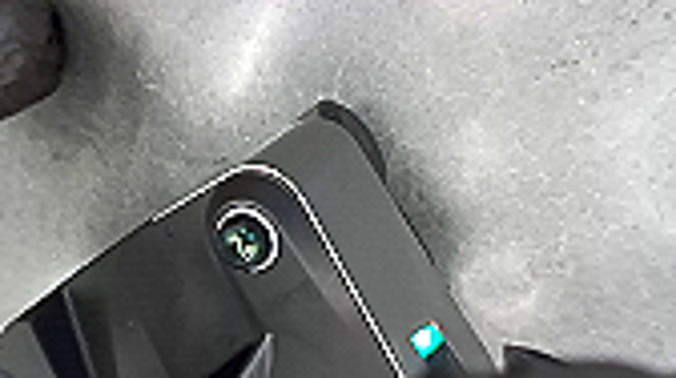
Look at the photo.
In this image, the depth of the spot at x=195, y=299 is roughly 33.0 cm.
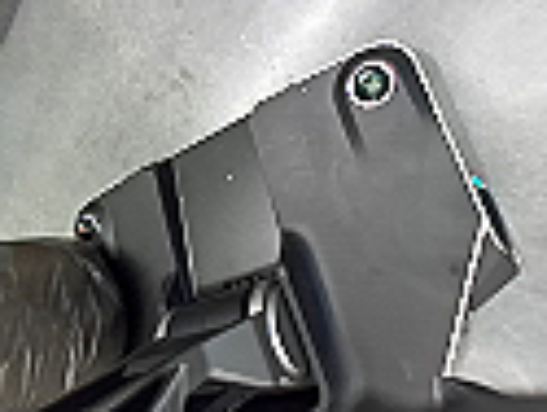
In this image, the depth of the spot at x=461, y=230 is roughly 43.8 cm.
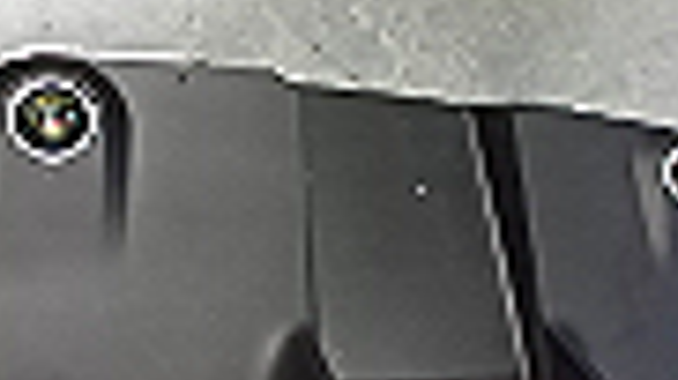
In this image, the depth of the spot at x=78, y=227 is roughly 41.8 cm.
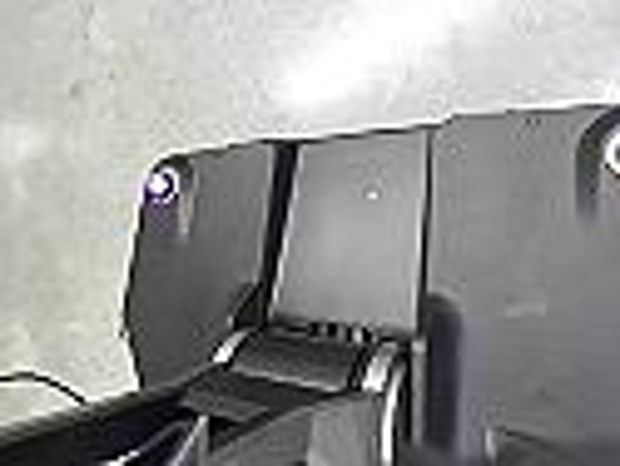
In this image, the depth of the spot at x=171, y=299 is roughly 59.2 cm.
